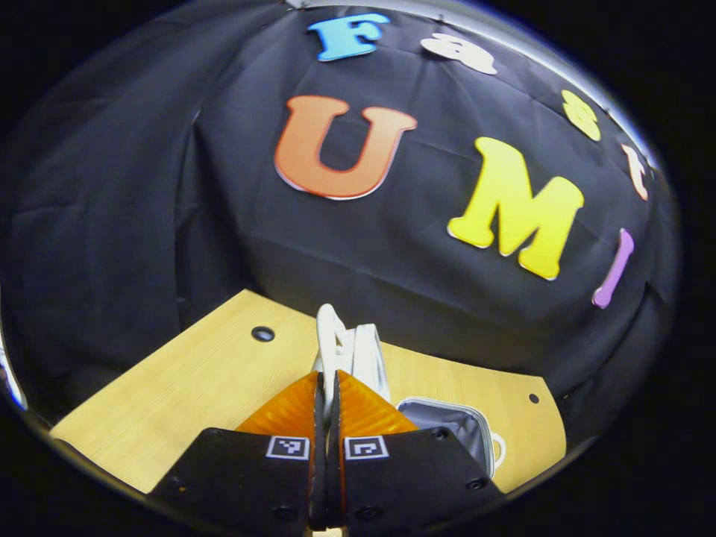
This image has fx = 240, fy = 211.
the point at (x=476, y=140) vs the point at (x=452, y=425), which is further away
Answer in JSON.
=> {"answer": "point at (x=476, y=140)"}
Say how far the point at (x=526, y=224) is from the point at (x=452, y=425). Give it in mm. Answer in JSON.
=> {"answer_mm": 513}
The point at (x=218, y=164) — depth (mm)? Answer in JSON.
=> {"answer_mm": 485}
